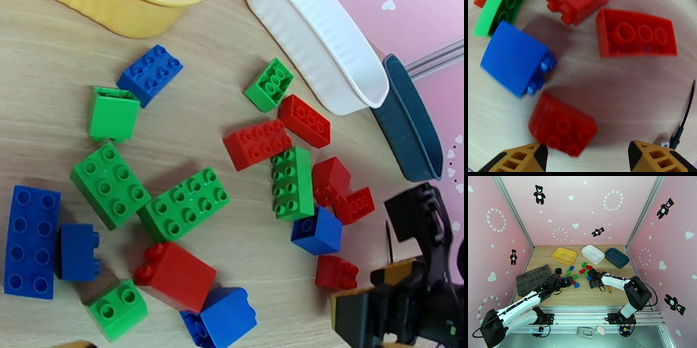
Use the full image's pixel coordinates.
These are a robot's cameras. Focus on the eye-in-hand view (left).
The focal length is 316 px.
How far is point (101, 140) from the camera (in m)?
0.206
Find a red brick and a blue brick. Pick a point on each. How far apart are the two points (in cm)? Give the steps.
Red brick: at (174, 275), depth ≈ 18.8 cm
Blue brick: at (222, 317), depth ≈ 20.1 cm
Gap in the image plane ≈ 4.2 cm
Depth gap = 20.1 - 18.8 = 1.3 cm
Distance = sqrt(gap in the image plane^2 + depth gap^2) = sqrt(4.2^2 + 1.3^2) = 4.4 cm
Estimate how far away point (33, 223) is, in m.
0.152
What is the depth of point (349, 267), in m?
0.309
